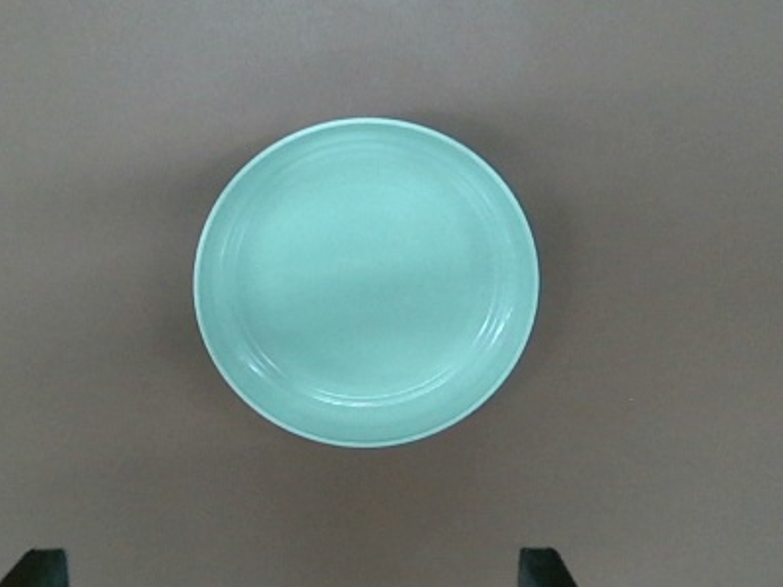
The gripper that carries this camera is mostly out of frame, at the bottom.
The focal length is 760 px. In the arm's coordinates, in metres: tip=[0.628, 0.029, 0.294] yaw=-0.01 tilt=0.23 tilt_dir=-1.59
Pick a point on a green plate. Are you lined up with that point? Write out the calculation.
Green plate: pixel (365, 269)
Where the gripper would land: (325, 225)
Gap right in the picture ≈ 0.023 m
Gap up in the picture ≈ -0.027 m
Picture right, in the arm's axes = (cos(yaw), sin(yaw)) = (cos(-0.01), sin(-0.01)) = (1.000, -0.010)
Picture up, in the arm's axes = (-sin(yaw), cos(yaw)) = (0.010, 1.000)
Move = gap right · picture right + gap up · picture up = 0.023 · (1.000, -0.010) + (-0.027) · (0.010, 1.000) = (0.023, -0.027) m
Goal = tip + move = (0.628, 0.029) + (0.023, -0.027) = (0.651, 0.002) m
Distance to move = √(0.023² + (-0.027)²) = 0.035 m
Lined up (within 0.02 m)? 0.035 ≥ 0.02, so no
